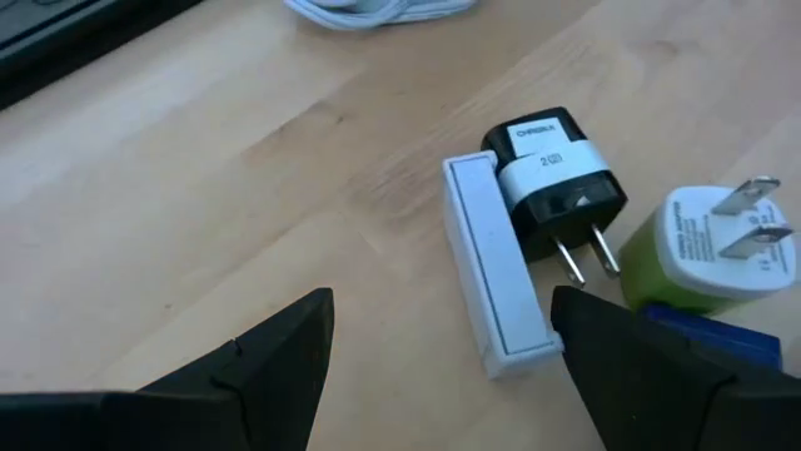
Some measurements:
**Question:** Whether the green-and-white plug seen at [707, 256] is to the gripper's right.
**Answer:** Yes

